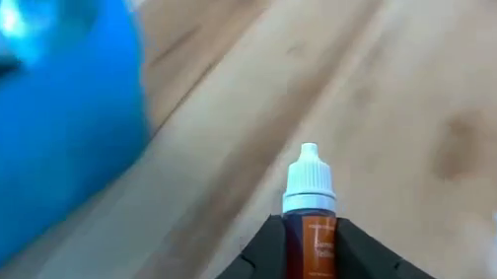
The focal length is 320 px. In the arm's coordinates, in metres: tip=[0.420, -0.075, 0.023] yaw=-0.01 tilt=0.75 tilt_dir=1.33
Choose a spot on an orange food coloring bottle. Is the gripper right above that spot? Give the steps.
Orange food coloring bottle: at (311, 237)
Spot straight below the gripper: (308, 242)
Offset right in the image ≈ -0.007 m
Offset up in the image ≈ -0.004 m
Image right, in the arm's axes = (cos(yaw), sin(yaw)) = (cos(-0.01), sin(-0.01)) = (1.000, -0.010)
Image up, in the arm's axes = (-sin(yaw), cos(yaw)) = (0.010, 1.000)
Move = offset right · image right + offset up · image up = -0.007 · (1.000, -0.010) + (-0.004) · (0.010, 1.000) = (-0.007, -0.004) m
New position = tip + move = (0.420, -0.075) + (-0.007, -0.004) = (0.413, -0.079) m
Length of the move = √((-0.007)² + (-0.004)²) = 0.008 m
Lined up (within 0.02 m)? 0.008 < 0.02, so yes
